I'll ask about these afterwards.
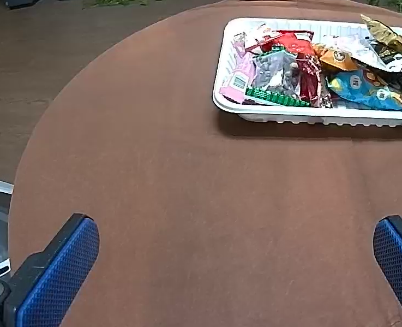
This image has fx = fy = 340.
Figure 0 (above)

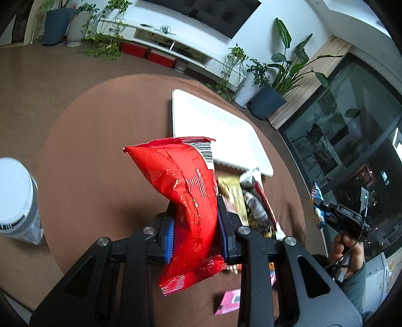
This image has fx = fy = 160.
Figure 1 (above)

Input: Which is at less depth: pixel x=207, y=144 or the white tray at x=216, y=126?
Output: pixel x=207, y=144
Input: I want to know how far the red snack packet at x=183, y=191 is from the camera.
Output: 3.5 in
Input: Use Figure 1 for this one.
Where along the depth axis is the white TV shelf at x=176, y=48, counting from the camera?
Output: 63.8 in
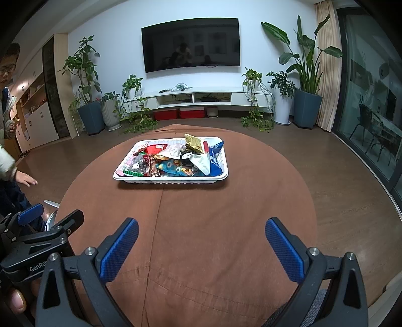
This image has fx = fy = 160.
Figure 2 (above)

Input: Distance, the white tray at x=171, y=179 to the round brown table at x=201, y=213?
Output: 4.1 in
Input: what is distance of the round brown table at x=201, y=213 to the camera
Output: 11.5 in
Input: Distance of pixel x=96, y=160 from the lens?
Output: 19.1 in
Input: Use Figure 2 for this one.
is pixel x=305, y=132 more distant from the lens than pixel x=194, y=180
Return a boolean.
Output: true
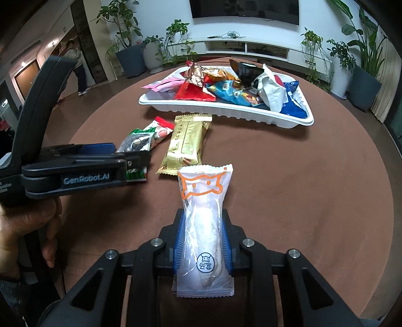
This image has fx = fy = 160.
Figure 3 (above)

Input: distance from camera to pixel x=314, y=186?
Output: 5.6 in
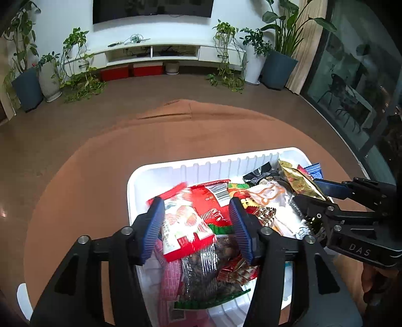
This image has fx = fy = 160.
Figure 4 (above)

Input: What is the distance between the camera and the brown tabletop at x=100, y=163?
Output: 7.9 in
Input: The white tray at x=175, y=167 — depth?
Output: 7.2 in
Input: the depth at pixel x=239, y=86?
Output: 64.0 in
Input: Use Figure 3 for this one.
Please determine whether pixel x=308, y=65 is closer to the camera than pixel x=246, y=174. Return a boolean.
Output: false
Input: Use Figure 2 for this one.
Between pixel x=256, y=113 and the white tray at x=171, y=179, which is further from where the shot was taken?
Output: pixel x=256, y=113
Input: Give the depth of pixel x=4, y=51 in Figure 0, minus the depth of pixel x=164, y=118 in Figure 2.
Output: -17.4 in
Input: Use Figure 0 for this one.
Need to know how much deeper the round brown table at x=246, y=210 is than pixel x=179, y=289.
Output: 1.8 in
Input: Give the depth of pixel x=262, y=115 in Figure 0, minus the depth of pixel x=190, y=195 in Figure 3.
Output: 10.0 in
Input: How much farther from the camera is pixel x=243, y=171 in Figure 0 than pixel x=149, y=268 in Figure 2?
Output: 5.7 in
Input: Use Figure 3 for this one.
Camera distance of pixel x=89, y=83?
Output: 89.0 in
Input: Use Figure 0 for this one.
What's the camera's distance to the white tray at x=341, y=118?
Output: 13.7 in
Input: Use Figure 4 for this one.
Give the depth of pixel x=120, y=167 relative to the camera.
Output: 8.2 in
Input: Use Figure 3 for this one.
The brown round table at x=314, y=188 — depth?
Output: 5.6 in
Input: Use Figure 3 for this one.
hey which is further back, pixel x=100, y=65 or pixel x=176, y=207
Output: pixel x=100, y=65
